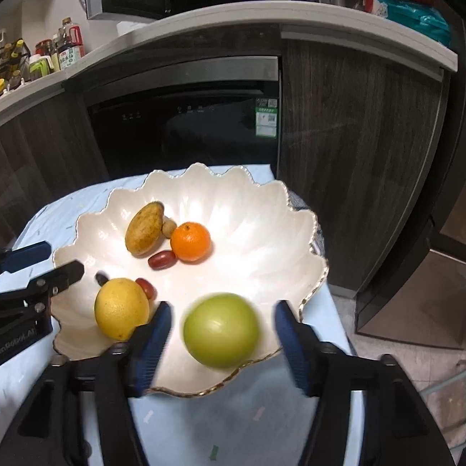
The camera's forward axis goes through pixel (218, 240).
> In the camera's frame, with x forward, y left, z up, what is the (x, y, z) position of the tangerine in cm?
23.8, 3.5, 0.6
